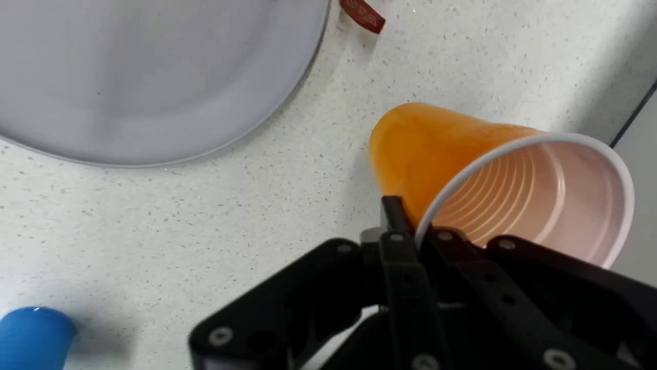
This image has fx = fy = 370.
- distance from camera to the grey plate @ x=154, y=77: 0.254 metres
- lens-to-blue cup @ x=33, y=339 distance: 0.300 metres
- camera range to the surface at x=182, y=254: 0.332 metres
